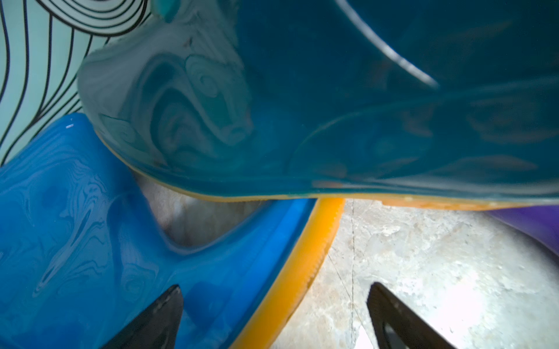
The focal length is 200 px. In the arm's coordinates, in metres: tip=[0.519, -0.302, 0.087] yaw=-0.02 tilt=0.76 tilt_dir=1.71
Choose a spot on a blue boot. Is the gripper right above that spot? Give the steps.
Blue boot: at (90, 226)
Where the gripper would land: (276, 289)
Gap right in the image ~ -0.153 m
Gap up in the image ~ 0.031 m
Image right, in the arm's axes = (cos(yaw), sin(yaw)) = (cos(-0.02), sin(-0.02)) = (1.000, -0.020)
Image up, in the arm's axes = (-sin(yaw), cos(yaw)) = (0.020, 1.000)
Move = gap right * image right + gap up * image up = -0.153 * (1.000, -0.020) + 0.031 * (0.020, 1.000) = (-0.152, 0.034) m
Goal = tip + move = (0.519, -0.302) + (-0.152, 0.034) = (0.367, -0.268) m
Distance to move = sqrt((-0.152)**2 + 0.034**2) = 0.156 m
Lined up (within 0.02 m)? 0.156 >= 0.02, so no
